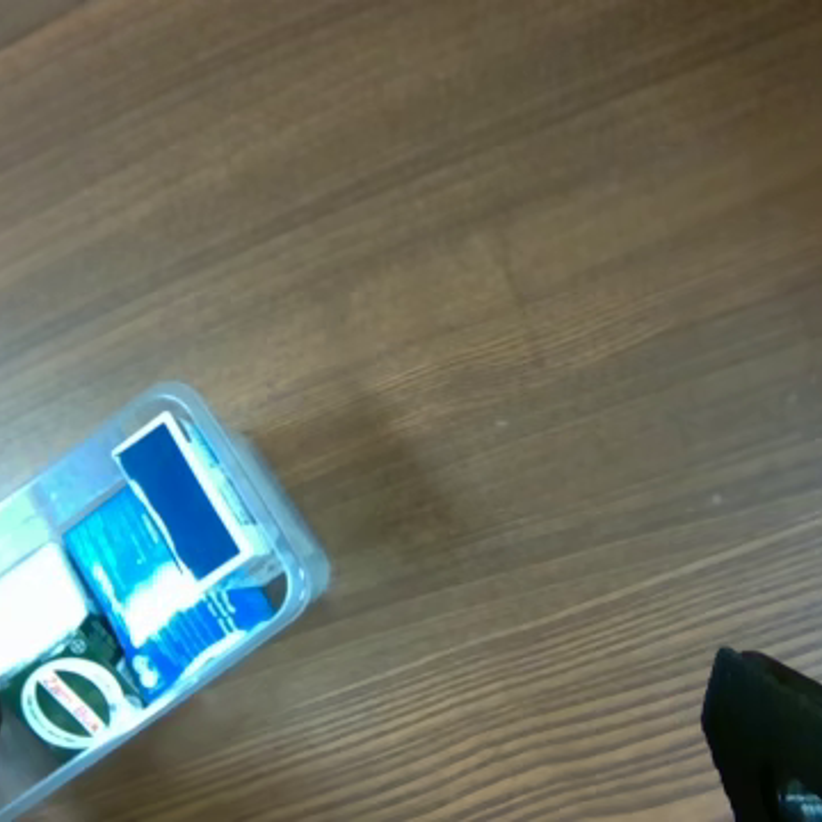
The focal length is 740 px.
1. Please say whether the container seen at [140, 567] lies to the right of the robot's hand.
Nope
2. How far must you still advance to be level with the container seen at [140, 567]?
~264 mm
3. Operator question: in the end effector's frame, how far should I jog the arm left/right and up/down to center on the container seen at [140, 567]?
Left: 129 mm, down: 180 mm
